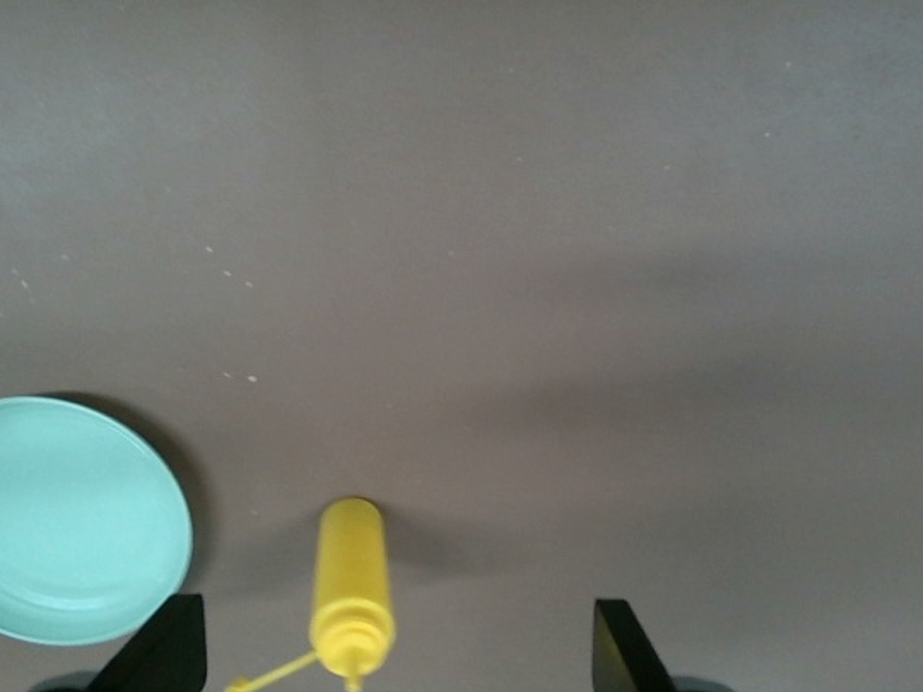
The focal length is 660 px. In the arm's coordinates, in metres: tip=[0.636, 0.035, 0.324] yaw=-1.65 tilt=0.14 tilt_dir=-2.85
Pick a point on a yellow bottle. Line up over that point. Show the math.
Yellow bottle: at (352, 629)
Going straight down, the gripper lands at: (408, 347)
Offset right in the picture ≈ -0.034 m
Offset up in the picture ≈ -0.130 m
Picture right, in the arm's axes = (cos(yaw), sin(yaw)) = (cos(-1.65), sin(-1.65)) = (-0.079, -0.997)
Picture up, in the arm's axes = (-sin(yaw), cos(yaw)) = (0.997, -0.079)
Move = offset right × picture right + offset up × picture up = -0.034 × (-0.079, -0.997) + (-0.130) × (0.997, -0.079) = (-0.127, 0.044) m
Target = tip + move = (0.636, 0.035) + (-0.127, 0.044) = (0.509, 0.079) m
Distance to move = √((-0.127)² + 0.044²) = 0.134 m
Lined up already (within 0.02 m)? 0.134 ≥ 0.02, so no
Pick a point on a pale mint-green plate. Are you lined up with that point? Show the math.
Pale mint-green plate: at (48, 527)
Going straight down, the gripper lands at: (408, 347)
Offset right in the picture ≈ -0.275 m
Offset up in the picture ≈ -0.134 m
Picture right, in the arm's axes = (cos(yaw), sin(yaw)) = (cos(-1.65), sin(-1.65)) = (-0.079, -0.997)
Picture up, in the arm's axes = (-sin(yaw), cos(yaw)) = (0.997, -0.079)
Move = offset right × picture right + offset up × picture up = -0.275 × (-0.079, -0.997) + (-0.134) × (0.997, -0.079) = (-0.112, 0.285) m
Target = tip + move = (0.636, 0.035) + (-0.112, 0.285) = (0.524, 0.320) m
Distance to move = √((-0.112)² + 0.285²) = 0.306 m
Lined up (within 0.02 m)? 0.306 ≥ 0.02, so no
